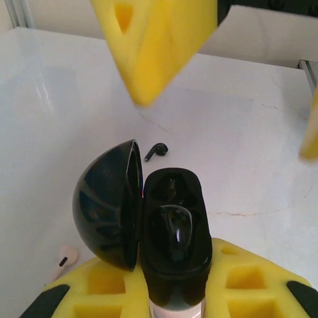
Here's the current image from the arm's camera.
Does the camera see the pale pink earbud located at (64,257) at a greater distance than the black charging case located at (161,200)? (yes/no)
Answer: Yes
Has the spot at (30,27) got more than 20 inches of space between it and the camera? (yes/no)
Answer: Yes
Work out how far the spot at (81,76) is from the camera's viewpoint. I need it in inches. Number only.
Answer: 18.8
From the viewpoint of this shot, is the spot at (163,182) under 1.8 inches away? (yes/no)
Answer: No
